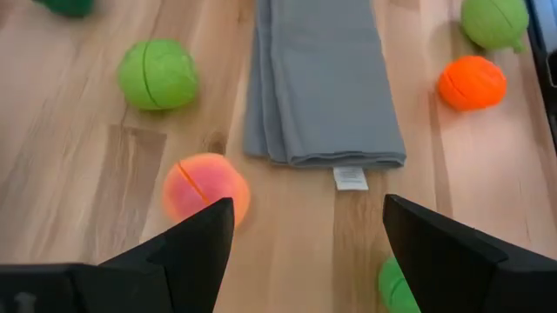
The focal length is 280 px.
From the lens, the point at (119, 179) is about 7.5 in away.
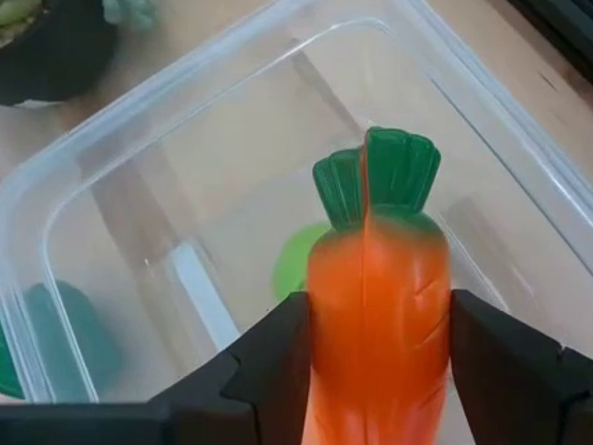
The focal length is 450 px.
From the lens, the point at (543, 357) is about 2.6 in away.
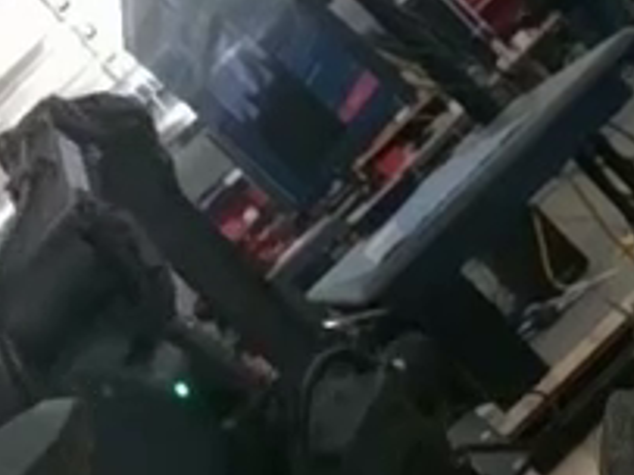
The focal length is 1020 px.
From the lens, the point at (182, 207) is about 28.0 in away.
